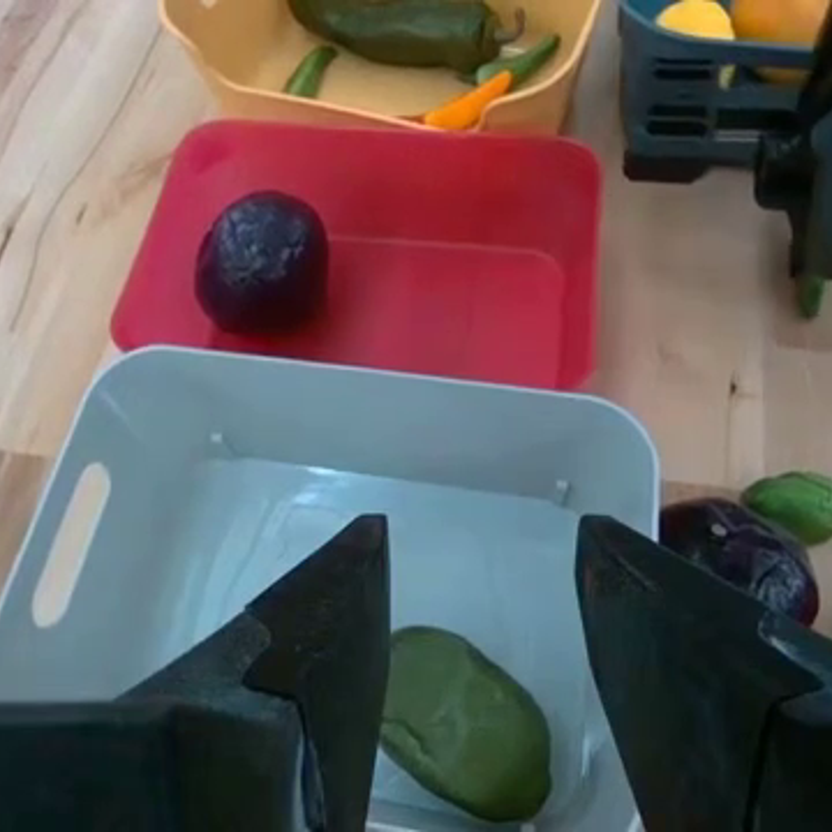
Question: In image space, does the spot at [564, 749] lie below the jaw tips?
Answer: yes

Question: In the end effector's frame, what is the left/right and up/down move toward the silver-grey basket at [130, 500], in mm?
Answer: left: 119 mm; down: 70 mm

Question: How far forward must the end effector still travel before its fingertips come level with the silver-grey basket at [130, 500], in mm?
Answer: 162 mm

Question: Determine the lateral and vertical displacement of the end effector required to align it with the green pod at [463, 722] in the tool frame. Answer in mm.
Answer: right: 5 mm; down: 112 mm

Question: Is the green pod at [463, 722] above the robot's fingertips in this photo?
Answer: no

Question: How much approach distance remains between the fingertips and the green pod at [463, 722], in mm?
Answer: 91 mm

